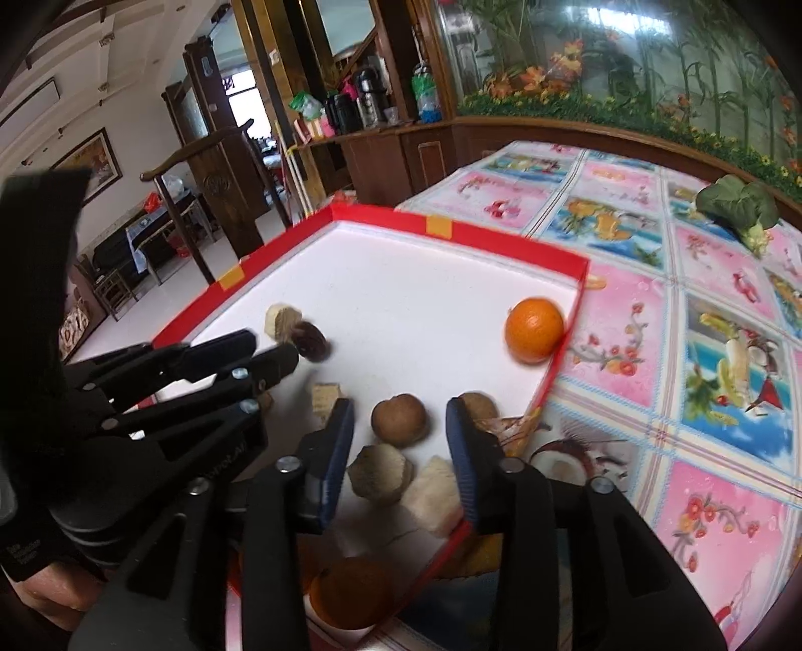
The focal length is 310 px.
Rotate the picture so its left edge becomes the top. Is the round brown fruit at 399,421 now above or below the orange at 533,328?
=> above
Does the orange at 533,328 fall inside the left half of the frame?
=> no
